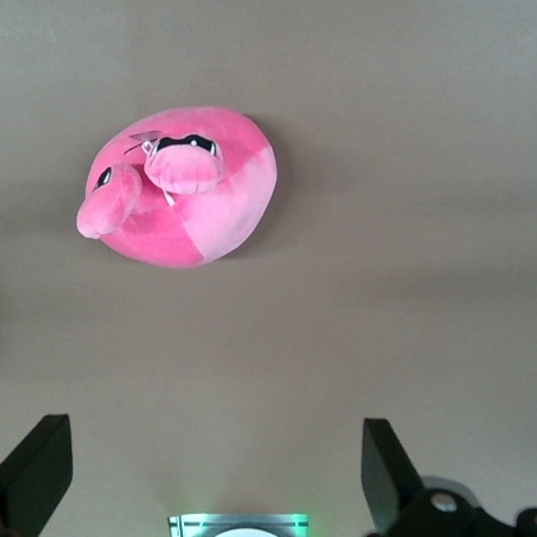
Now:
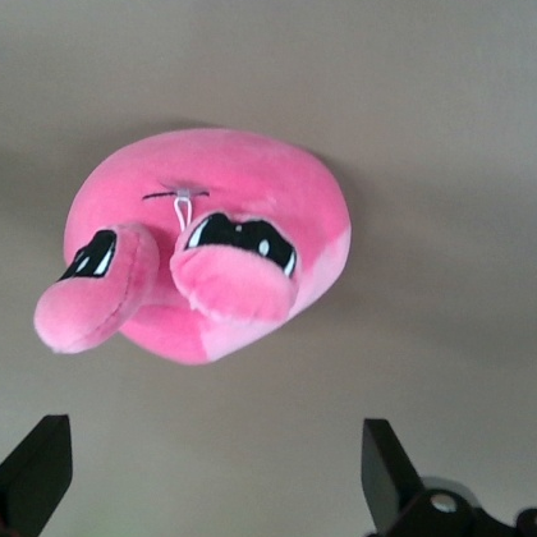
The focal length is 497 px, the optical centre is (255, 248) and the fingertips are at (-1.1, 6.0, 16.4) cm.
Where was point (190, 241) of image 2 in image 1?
[152, 152]
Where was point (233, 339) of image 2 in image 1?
[205, 225]
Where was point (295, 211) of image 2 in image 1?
[221, 136]
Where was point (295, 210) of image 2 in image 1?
[221, 136]
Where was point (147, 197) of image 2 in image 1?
[126, 152]
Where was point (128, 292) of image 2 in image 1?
[123, 186]
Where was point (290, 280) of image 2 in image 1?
[215, 157]
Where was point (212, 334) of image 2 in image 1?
[189, 222]
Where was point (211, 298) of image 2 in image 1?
[170, 175]
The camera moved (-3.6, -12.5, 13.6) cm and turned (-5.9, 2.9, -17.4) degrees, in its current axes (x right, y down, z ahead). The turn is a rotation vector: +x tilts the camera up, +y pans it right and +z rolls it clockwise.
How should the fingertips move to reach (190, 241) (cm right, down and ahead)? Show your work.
Match in image 1: (152, 152)
Lens distortion: small
With the camera's turn undone = (152, 152) rotated by (5.9, -2.9, 17.4) degrees = (165, 65)
Parallax in y = 65 − 241 = -176 px
Pixels from centre = 65 − 248 = -183 px
Depth = (focal length × move down − pixels from centre × move ahead) / parallax = (497 × (-12.5) − (-183) × 13.6) / (-176) = (-6212.5 − (-2488.8)) / (-176) = -3723.7 / (-176) = 21.2 cm
Right of the camera = (x − centre x) × depth / focal length = (190 − 255) × 21.2 / 497 = -2.8 cm
Down from the camera = (y − centre y) × depth / focal length = (241 − 248) × 21.2 / 497 = -0.3 cm
From the fingertips = (right, down, depth) − fingertips = (-2.8, -0.3, 21.2) − (-1.1, 6.0, 16.4) = (-1.7, -6.3, 4.8) cm
Is that point where the fingertips would close? no
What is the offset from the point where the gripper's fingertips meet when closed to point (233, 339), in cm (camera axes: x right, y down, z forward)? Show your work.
Match in image 1: (205, 225)
Lens distortion: small
With the camera's turn undone = (205, 225) rotated by (5.9, -2.9, 17.4) degrees = (196, 156)
Parallax in y = 156 − 339 = -183 px
Pixels from centre = 156 − 248 = -92 px
Depth = (focal length × move down − pixels from centre × move ahead) / parallax = (497 × (-12.5) − (-92) × 13.6) / (-183) = (-6212.5 − (-1251.2)) / (-183) = -4961.3 / (-183) = 27.1 cm
Right of the camera = (x − centre x) × depth / focal length = (233 − 255) × 27.1 / 497 = -1.2 cm
Down from the camera = (y − centre y) × depth / focal length = (339 − 248) × 27.1 / 497 = 5.0 cm
From the fingertips = (right, down, depth) − fingertips = (-1.2, 5.0, 27.1) − (-1.1, 6.0, 16.4) = (-0.1, -1.0, 10.7) cm
Is that point where the fingertips would close? no
